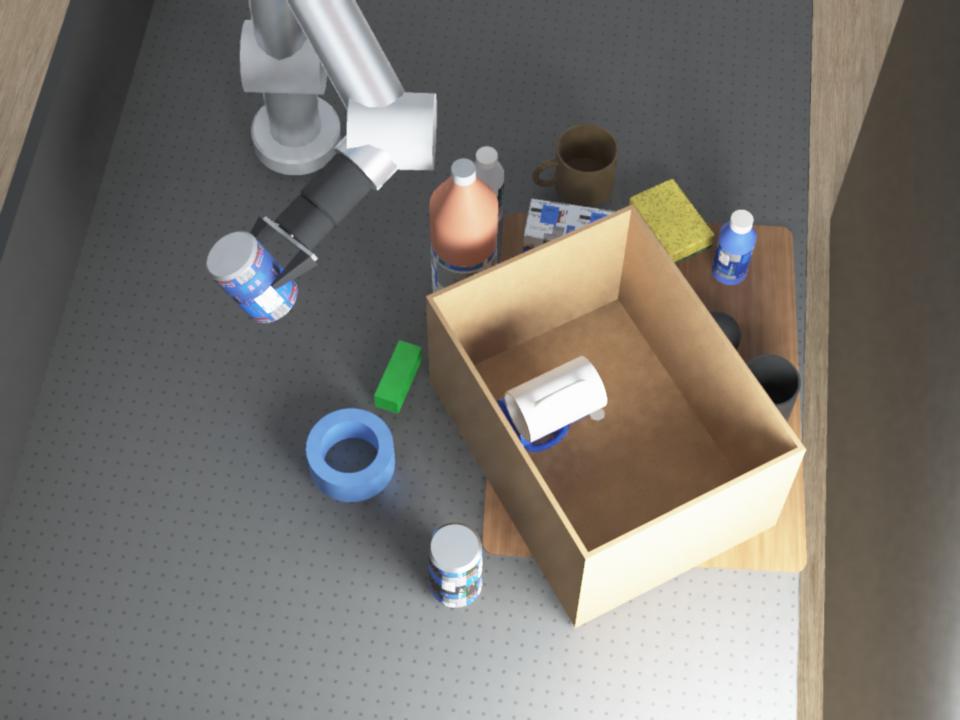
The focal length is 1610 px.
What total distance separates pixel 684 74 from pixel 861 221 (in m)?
0.471

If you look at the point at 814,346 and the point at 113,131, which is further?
the point at 814,346

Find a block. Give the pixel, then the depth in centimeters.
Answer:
(398,376), 217.0 centimeters

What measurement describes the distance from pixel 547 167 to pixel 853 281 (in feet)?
2.356

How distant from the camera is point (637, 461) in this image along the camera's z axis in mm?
2136

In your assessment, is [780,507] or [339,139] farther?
[339,139]

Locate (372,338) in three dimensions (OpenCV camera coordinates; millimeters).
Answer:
(-149, -30, 2234)

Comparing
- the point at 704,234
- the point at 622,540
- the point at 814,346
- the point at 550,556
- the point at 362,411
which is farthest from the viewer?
the point at 814,346

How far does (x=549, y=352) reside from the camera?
87.32 inches

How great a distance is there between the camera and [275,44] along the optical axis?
85.39 inches

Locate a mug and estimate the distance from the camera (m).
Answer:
(555, 398), 1.961 m

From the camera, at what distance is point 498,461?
6.639ft

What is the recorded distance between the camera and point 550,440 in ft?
7.019

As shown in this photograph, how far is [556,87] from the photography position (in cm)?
245.7

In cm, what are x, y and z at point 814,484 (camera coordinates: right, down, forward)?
(58.4, 21.7, 280.8)

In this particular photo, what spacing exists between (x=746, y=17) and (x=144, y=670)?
1.354 m

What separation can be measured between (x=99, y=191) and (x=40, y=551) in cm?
56.9

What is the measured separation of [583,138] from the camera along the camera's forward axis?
2346mm

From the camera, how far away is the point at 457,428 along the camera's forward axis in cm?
216.1
